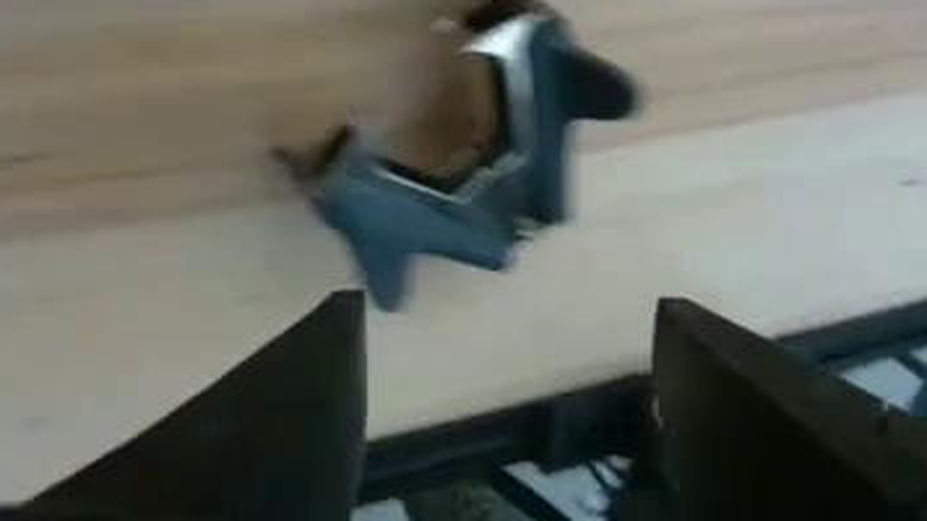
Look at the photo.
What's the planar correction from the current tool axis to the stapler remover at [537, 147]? 0.8 centimetres to the right, then 1.1 centimetres up
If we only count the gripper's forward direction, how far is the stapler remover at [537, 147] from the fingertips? Approximately 4.8 centimetres
